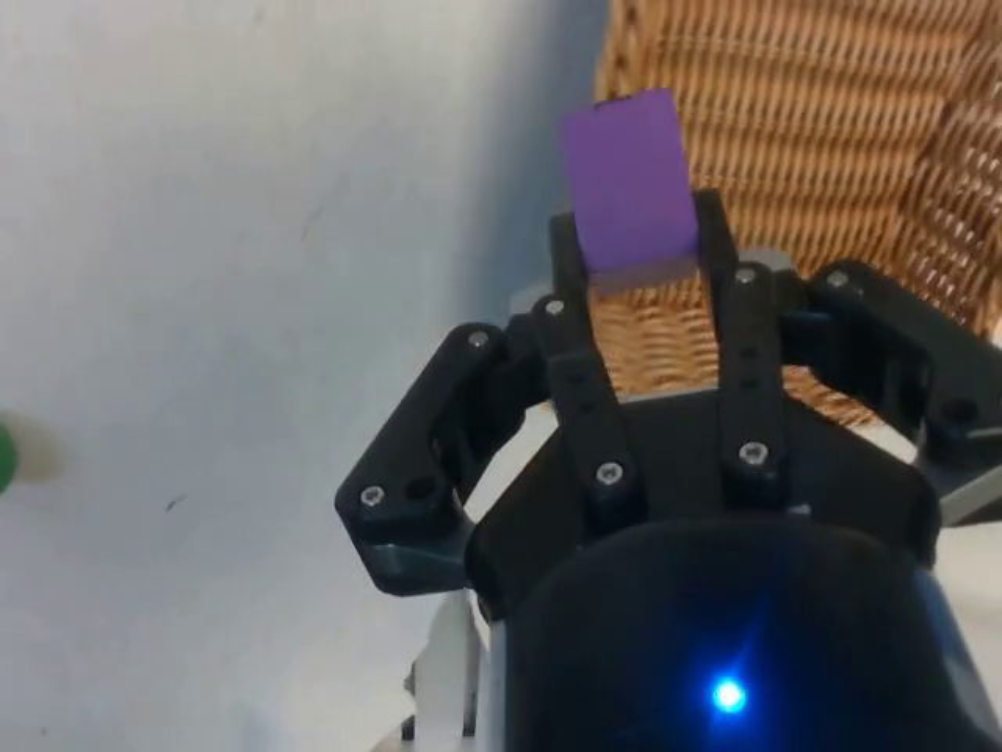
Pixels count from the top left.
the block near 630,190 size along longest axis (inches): 1.6
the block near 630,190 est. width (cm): 2.5
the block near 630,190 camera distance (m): 0.206
